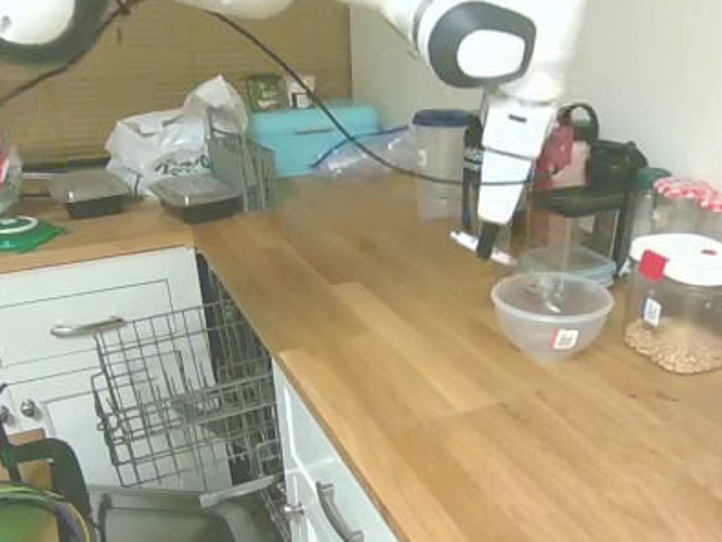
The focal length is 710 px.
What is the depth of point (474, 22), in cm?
67.6
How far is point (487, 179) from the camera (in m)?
0.78
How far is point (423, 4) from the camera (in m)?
0.72
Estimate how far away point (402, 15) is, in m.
0.76
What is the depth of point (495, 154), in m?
0.77
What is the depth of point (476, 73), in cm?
70.7
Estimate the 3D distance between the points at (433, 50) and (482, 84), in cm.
6.0
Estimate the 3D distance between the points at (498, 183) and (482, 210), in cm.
3.7
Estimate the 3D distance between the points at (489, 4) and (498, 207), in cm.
20.2
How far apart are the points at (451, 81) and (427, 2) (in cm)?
7.9
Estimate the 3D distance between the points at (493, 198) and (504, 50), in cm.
15.1
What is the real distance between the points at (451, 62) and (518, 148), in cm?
11.4
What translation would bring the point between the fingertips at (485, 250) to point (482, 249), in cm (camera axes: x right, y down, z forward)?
-0.6, -0.1, -0.9
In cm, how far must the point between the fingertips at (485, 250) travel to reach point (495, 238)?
3.2
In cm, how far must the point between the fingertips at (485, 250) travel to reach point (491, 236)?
3.3
